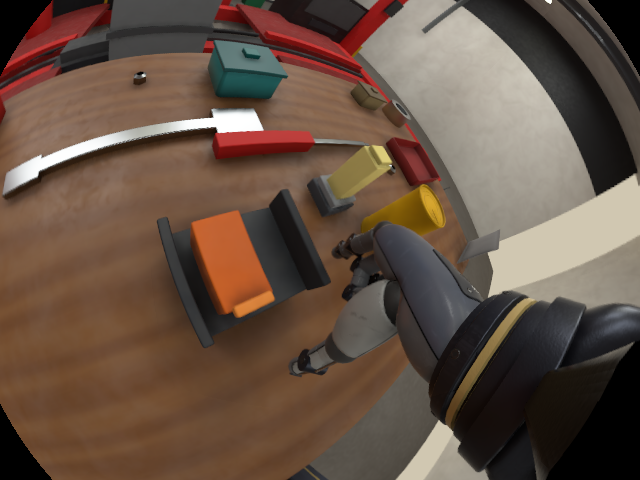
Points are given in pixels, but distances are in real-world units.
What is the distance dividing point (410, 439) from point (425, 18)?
25.607 feet

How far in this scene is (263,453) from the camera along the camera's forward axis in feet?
0.533

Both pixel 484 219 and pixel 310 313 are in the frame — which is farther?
pixel 484 219

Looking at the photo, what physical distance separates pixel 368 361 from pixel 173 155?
40.9cm

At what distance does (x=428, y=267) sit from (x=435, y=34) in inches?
251.06

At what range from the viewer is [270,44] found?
5.277ft

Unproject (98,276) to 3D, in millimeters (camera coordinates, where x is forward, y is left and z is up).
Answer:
(139, 232, -38)

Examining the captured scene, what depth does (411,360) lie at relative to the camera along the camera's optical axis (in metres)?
0.072

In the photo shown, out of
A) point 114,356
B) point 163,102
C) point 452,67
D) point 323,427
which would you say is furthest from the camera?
point 452,67

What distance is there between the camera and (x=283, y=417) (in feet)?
0.646

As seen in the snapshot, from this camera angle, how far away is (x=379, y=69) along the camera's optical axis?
4468 millimetres

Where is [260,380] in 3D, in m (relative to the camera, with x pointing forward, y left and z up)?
(0.203, 0.067, -0.159)

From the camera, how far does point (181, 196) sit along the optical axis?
0.729 ft

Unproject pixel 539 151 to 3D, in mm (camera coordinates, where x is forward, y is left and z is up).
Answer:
(2491, -4457, 1797)

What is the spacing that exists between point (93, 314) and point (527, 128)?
5.593 m

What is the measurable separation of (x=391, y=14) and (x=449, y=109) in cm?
251.4

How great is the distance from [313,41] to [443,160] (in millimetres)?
3779

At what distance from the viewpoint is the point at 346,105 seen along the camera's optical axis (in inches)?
21.06

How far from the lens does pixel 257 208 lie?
0.911 feet

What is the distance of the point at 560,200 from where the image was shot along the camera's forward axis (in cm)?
238.8

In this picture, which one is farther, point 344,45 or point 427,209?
point 344,45

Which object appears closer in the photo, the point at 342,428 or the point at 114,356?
the point at 114,356

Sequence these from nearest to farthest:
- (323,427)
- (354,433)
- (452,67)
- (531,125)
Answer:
(323,427) < (354,433) < (531,125) < (452,67)
